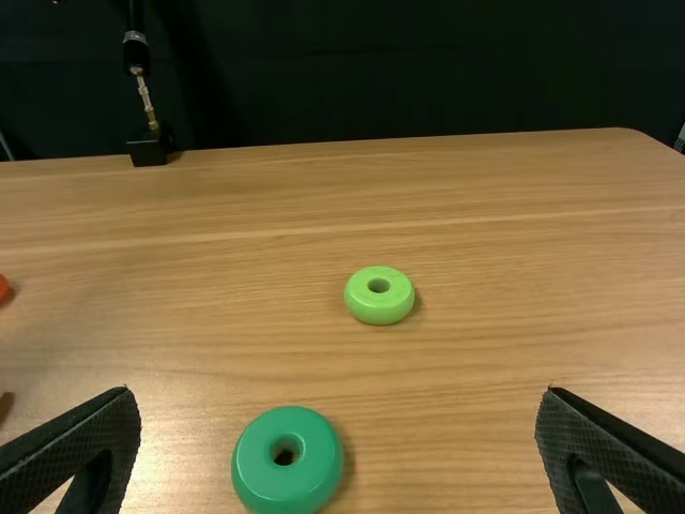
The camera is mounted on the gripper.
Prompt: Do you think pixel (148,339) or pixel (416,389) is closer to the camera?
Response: Pixel (416,389).

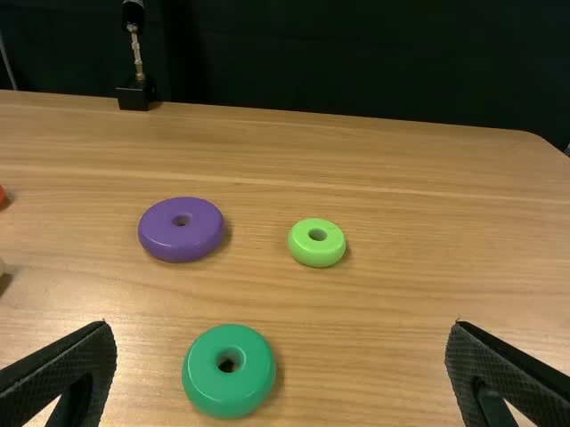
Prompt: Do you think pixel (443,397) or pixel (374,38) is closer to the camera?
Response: Pixel (443,397).

